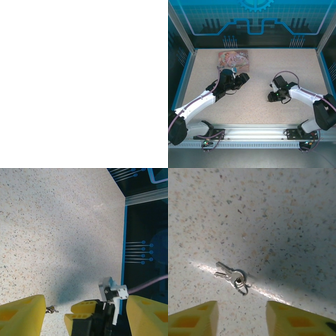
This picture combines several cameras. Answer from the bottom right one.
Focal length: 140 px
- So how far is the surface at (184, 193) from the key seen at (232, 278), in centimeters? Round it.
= 9
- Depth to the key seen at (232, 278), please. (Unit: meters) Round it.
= 0.13
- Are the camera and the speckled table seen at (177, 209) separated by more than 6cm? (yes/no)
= Yes.
